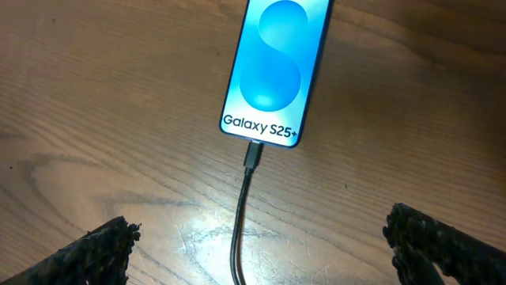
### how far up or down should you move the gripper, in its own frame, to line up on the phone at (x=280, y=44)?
0.054 meters up

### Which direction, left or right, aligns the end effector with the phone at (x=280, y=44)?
right

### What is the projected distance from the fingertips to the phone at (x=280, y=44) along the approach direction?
0.175 meters

